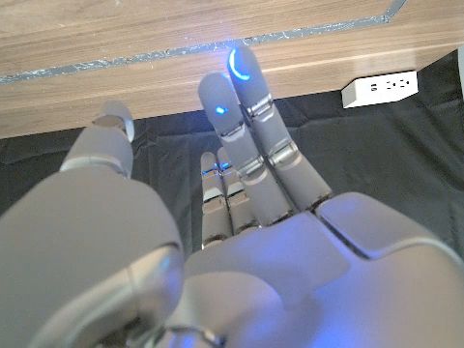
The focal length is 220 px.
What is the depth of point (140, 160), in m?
0.561
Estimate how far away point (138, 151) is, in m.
0.561
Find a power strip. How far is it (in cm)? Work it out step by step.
Position in the image: (385, 88)
Edges: (378, 76), (381, 102)
Apparent span = √((381 - 378)² + (102 - 76)²) = 26 px
Actual span ≈ 5.8 cm
Distance = focal length × actual span / apparent span = 220 × 5.8 / 26 = 49.1 cm
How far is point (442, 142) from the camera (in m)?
0.501
